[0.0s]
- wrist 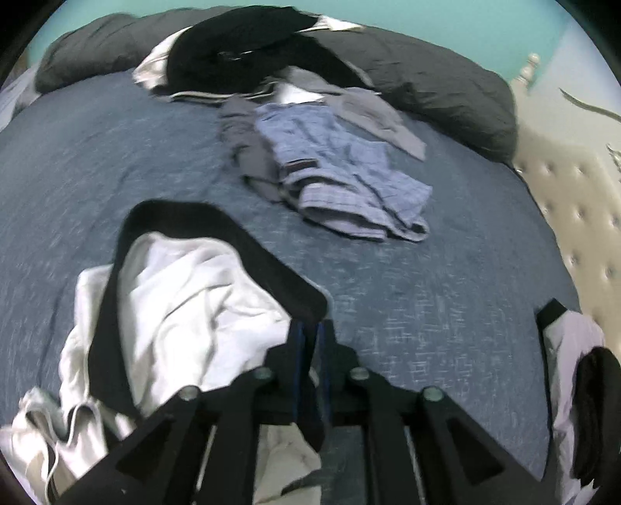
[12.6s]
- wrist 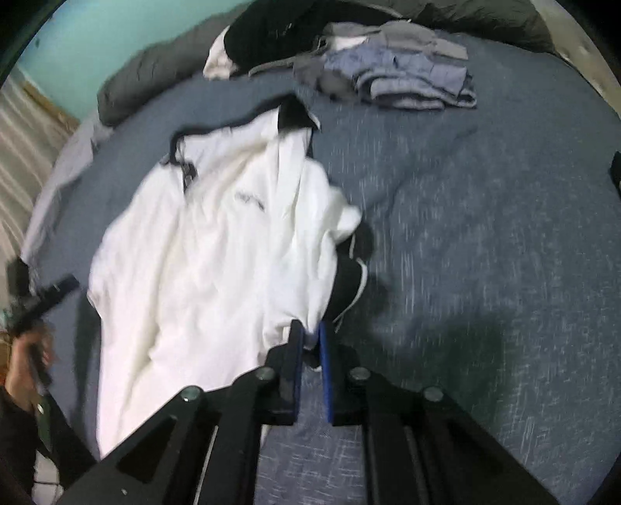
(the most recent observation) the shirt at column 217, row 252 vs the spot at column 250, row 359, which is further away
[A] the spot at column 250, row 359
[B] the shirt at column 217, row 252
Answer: [B]
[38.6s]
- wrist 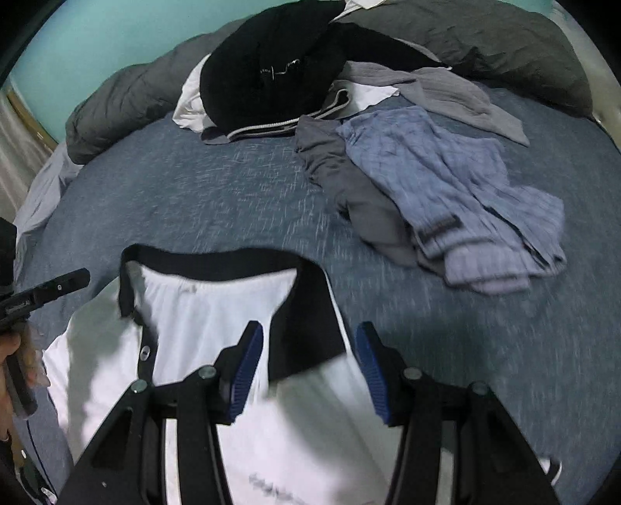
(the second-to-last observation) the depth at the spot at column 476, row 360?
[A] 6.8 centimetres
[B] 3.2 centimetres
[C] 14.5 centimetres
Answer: [C]
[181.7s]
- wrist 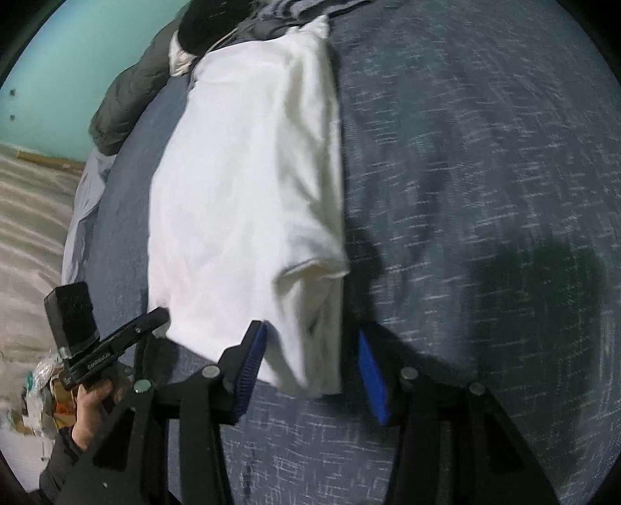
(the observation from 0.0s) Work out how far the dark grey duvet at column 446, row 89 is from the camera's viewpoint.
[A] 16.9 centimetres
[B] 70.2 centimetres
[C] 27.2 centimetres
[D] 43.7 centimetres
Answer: [D]
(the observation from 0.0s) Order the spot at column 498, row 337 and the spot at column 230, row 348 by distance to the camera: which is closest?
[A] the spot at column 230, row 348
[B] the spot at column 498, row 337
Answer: [A]
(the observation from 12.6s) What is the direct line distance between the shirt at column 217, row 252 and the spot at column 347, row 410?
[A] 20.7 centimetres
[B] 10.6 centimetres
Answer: [A]
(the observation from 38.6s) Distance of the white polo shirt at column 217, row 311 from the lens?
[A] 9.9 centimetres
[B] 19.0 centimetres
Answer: [B]
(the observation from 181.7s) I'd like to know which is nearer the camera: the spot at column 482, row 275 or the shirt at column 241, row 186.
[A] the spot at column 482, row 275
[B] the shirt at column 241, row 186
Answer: [A]
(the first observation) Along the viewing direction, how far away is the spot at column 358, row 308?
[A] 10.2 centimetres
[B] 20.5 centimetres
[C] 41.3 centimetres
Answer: [B]
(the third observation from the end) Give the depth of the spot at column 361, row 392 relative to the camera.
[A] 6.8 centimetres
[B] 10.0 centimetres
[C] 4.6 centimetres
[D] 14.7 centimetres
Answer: [A]
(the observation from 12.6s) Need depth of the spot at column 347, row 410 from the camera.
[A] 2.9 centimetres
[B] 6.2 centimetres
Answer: [B]
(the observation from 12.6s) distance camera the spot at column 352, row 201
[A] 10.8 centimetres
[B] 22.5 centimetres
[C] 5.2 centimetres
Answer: [B]
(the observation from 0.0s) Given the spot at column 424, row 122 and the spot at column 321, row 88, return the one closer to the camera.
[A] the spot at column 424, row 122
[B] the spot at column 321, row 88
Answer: [B]
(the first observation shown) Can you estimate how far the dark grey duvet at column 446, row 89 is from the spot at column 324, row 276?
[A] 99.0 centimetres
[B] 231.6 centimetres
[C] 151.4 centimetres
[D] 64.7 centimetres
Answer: [D]
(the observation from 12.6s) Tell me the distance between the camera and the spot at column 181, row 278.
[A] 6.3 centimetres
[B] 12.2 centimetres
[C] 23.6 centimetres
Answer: [C]
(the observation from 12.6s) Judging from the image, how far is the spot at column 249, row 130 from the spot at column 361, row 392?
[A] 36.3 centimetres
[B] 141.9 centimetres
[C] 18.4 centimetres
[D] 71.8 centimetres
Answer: [A]
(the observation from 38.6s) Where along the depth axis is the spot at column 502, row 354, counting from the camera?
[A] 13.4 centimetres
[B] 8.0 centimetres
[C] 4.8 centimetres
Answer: [A]
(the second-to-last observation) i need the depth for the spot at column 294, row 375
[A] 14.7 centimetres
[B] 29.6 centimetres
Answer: [A]
